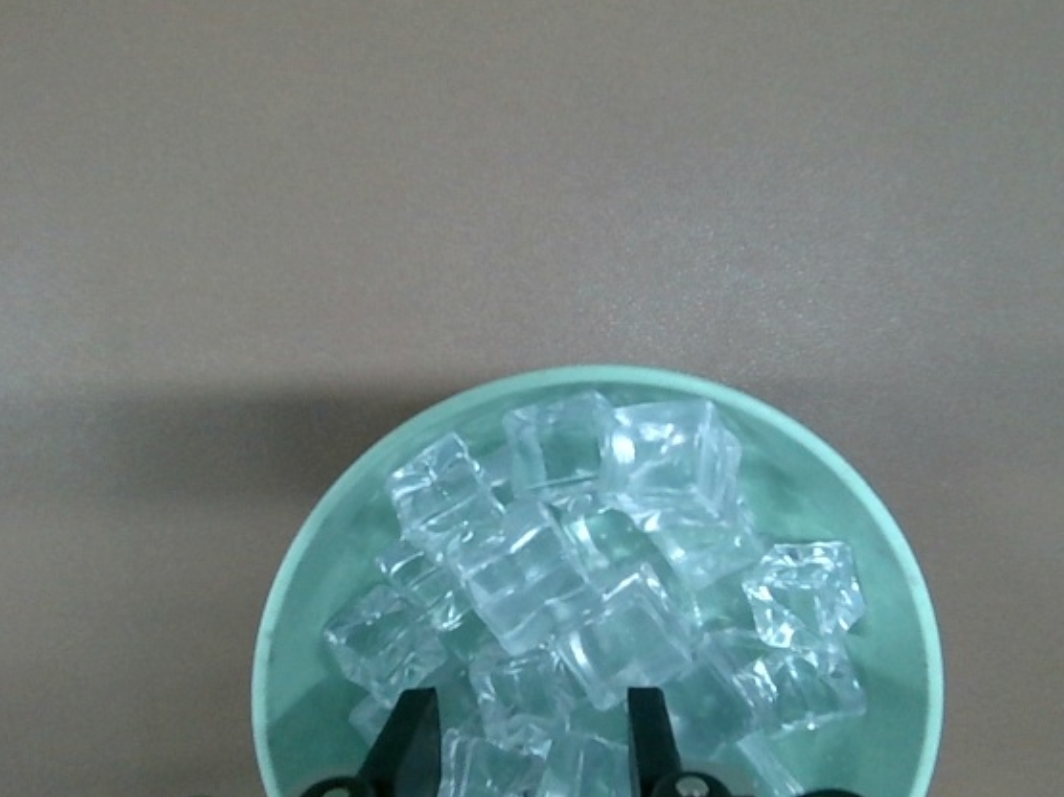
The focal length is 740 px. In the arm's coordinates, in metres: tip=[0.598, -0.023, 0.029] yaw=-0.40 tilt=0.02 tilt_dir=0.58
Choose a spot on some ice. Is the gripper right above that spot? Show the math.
Ice: at (612, 608)
Going straight down, the gripper lands at: (533, 696)
Offset right in the picture ≈ 0.019 m
Offset up in the picture ≈ 0.021 m
Picture right, in the arm's axes = (cos(yaw), sin(yaw)) = (cos(-0.40), sin(-0.40)) = (0.921, -0.389)
Picture up, in the arm's axes = (-sin(yaw), cos(yaw)) = (0.389, 0.921)
Move = offset right × picture right + offset up × picture up = 0.019 × (0.921, -0.389) + 0.021 × (0.389, 0.921) = (0.026, 0.012) m
New position = tip + move = (0.598, -0.023) + (0.026, 0.012) = (0.624, -0.011) m
Distance to move = √(0.026² + 0.012²) = 0.029 m
Lined up (within 0.02 m)? 0.029 ≥ 0.02, so no
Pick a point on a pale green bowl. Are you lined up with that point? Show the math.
Pale green bowl: at (896, 573)
Going straight down, the gripper lands at: (533, 696)
Offset right in the picture ≈ 0.073 m
Offset up in the picture ≈ 0.038 m
Picture right, in the arm's axes = (cos(yaw), sin(yaw)) = (cos(-0.40), sin(-0.40)) = (0.921, -0.389)
Picture up, in the arm's axes = (-sin(yaw), cos(yaw)) = (0.389, 0.921)
Move = offset right × picture right + offset up × picture up = 0.073 × (0.921, -0.389) + 0.038 × (0.389, 0.921) = (0.082, 0.007) m
New position = tip + move = (0.598, -0.023) + (0.082, 0.007) = (0.680, -0.016) m
Distance to move = √(0.082² + 0.007²) = 0.082 m
Lined up (within 0.02 m)? 0.082 ≥ 0.02, so no
